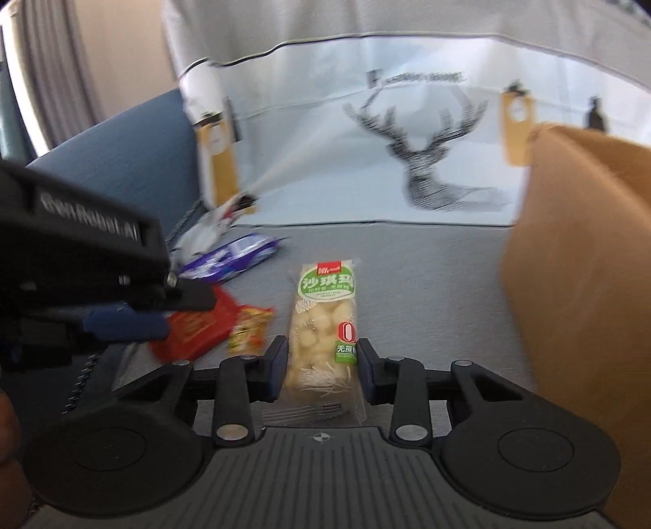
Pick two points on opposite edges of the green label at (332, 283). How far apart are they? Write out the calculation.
Physical span ~ 2.9 cm
Edge pixels: (298, 285), (353, 282)
Apparent span = sqrt((353 - 298)**2 + (285 - 282)**2) = 55 px
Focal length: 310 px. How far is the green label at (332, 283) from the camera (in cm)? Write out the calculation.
Depth = focal length * physical span / apparent span = 310 * 2.9 / 55 = 16.3 cm
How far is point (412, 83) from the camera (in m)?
0.331
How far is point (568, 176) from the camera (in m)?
0.117
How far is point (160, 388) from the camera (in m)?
0.076
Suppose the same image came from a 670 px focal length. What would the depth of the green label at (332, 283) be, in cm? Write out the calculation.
Depth = focal length * physical span / apparent span = 670 * 2.9 / 55 = 35.3 cm
